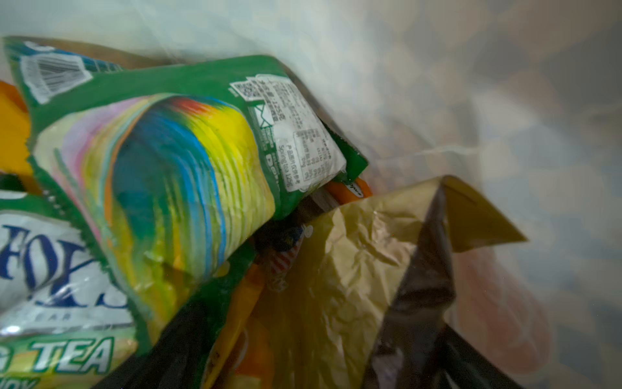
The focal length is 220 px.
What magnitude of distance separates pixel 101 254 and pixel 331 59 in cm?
10.0

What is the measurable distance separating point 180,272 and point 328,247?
0.050 metres

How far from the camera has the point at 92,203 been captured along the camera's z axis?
61 millimetres

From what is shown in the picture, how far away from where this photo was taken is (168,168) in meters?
0.070

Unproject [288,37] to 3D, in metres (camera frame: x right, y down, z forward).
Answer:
(-0.006, -0.062, 0.097)

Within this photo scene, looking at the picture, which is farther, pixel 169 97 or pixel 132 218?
pixel 169 97

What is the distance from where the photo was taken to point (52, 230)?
0.186 ft

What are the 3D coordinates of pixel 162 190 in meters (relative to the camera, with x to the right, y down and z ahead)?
(-0.044, 0.001, 0.068)

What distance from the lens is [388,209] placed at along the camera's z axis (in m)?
0.071

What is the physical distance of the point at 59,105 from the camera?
75mm

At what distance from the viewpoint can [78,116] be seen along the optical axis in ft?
0.239

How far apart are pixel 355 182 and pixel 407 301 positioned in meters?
0.086

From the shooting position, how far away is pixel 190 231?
0.221 feet

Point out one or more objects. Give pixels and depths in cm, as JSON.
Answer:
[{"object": "gold packet", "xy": [353, 269], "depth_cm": 7.3}]

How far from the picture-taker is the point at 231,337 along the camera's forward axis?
0.289ft

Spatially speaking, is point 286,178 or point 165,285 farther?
point 286,178

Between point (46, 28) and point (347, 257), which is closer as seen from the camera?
point (347, 257)

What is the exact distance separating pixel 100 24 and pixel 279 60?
0.281 feet
